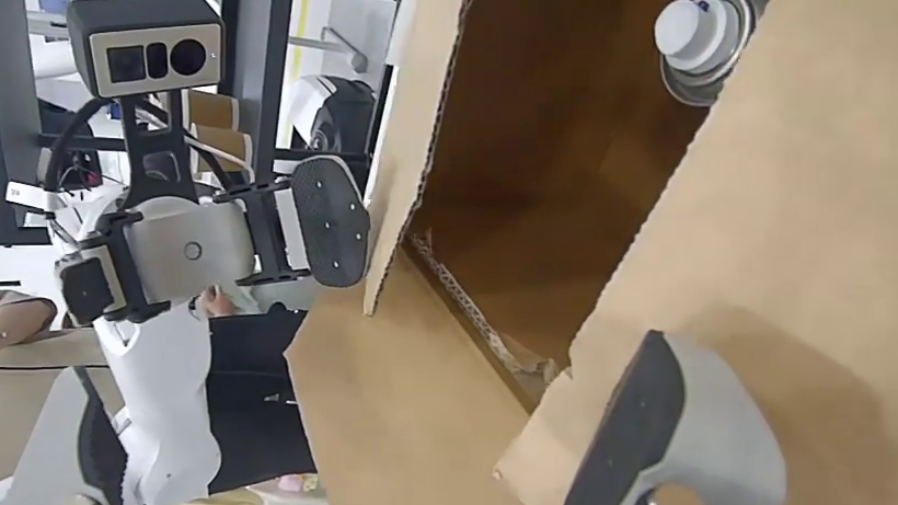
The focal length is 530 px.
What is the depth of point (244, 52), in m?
0.769
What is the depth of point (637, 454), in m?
0.086
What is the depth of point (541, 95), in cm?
25.7
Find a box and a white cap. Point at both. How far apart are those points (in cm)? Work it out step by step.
Box: at (875, 227), depth ≈ 9.0 cm
White cap: at (695, 34), depth ≈ 15.9 cm
Offset in the image plane ≈ 7.3 cm
Depth offset = 15.9 - 9.0 = 6.9 cm
Straight-line distance = √(offset in the image plane² + depth offset²) = √(7.3² + 6.9²) = 10.0 cm
